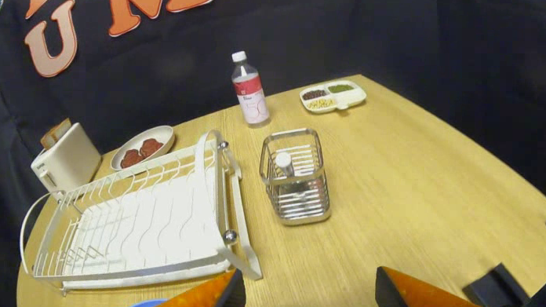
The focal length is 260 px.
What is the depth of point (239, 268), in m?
0.228
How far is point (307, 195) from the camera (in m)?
0.291
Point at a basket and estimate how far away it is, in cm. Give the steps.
Location: (296, 188)
Edge pixels: (263, 182), (324, 172)
Apparent size = sqrt((324 - 263)^2 + (182 - 172)^2) = 62 px
Physical size: about 6.8 cm
Distance = focal length * physical size / apparent size = 260 * 6.8 / 62 = 28.5 cm
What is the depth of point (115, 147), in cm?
74.0
